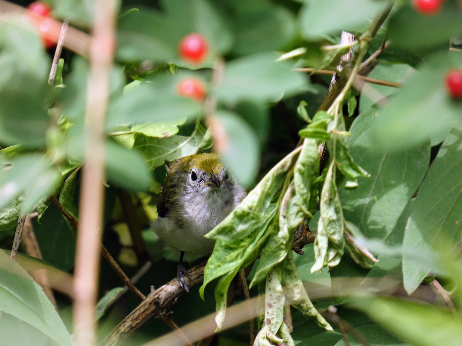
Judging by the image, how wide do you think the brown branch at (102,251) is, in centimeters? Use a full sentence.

The width across the brown branch at (102,251) works out to 0.2 cm.

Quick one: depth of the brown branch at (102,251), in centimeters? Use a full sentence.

The picture puts the brown branch at (102,251) at a depth of 25.6 cm.

